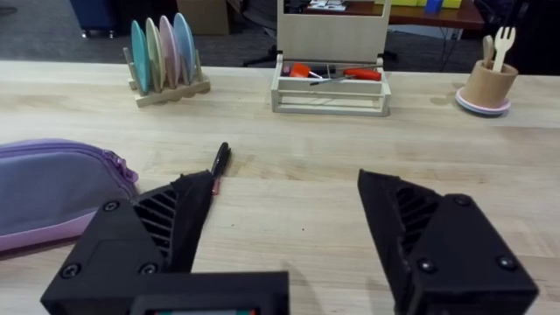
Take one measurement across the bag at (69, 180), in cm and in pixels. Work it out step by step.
Real size ≈ 10.2 cm
Edge pixels: (69, 140), (69, 238)
Size in the image = 238 - 140 = 98 px
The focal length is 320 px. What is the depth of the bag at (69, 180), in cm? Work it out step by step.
Depth = focal length · real size / size in the image = 320 · 10.2 / 98 = 33.3 cm
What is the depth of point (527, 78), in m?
0.61
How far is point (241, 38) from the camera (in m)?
3.14
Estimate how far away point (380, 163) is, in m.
0.42
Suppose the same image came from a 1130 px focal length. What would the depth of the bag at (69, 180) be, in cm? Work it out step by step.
Depth = focal length · real size / size in the image = 1130 · 10.2 / 98 = 117.6 cm
